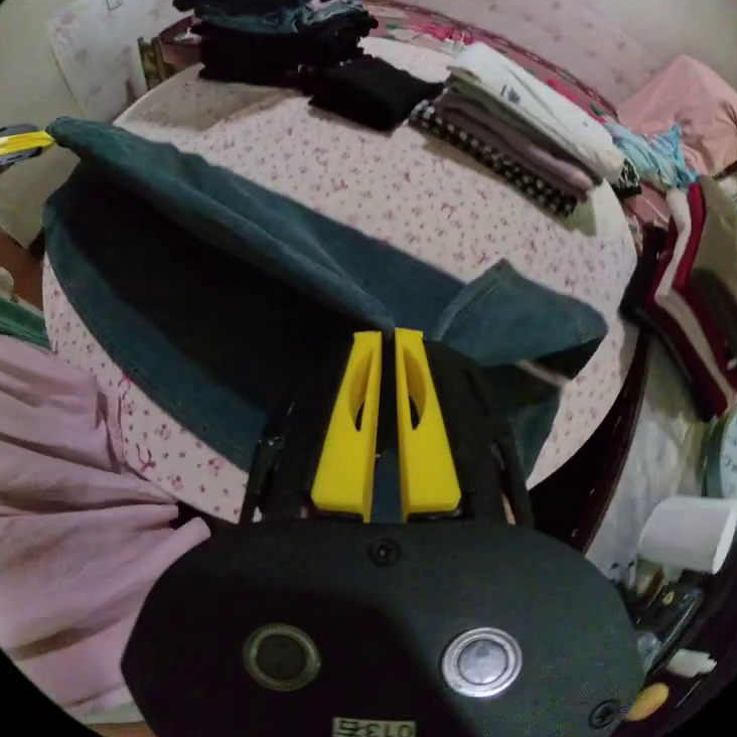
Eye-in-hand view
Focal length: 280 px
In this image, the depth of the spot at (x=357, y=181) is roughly 0.39m.
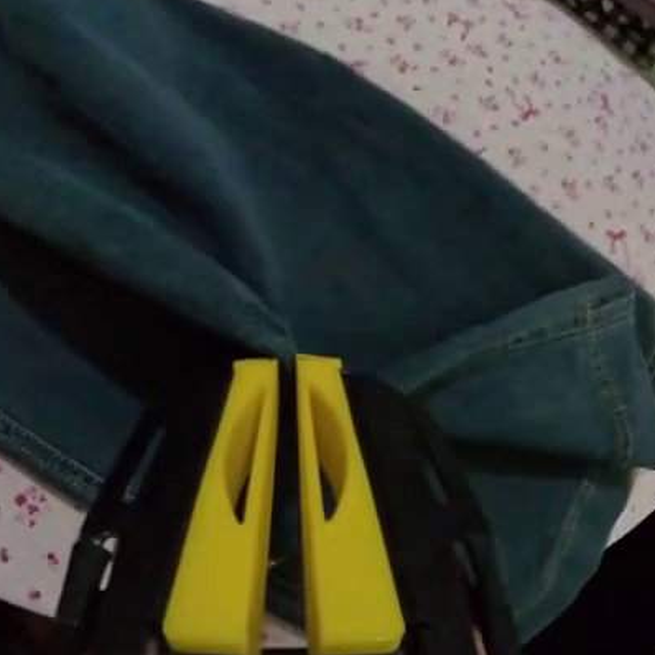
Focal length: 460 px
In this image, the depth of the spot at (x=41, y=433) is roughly 0.21m.
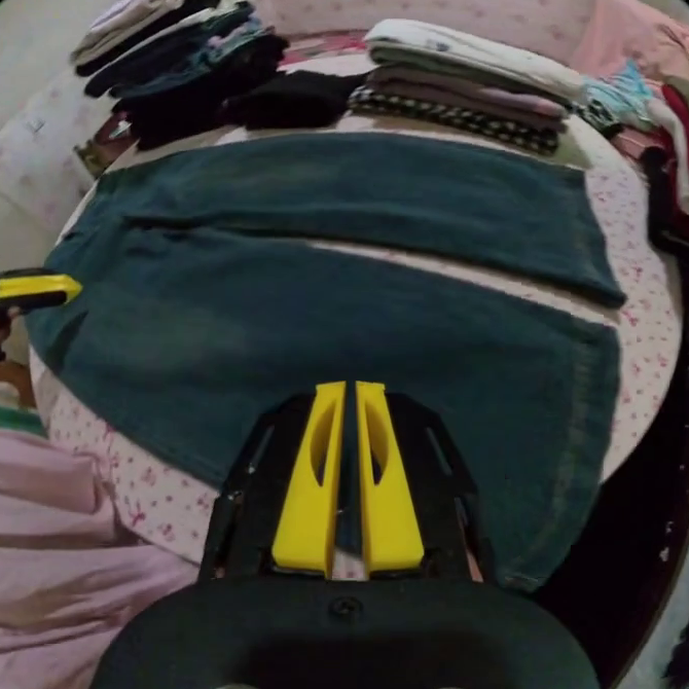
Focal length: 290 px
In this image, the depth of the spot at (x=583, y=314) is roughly 0.25m.
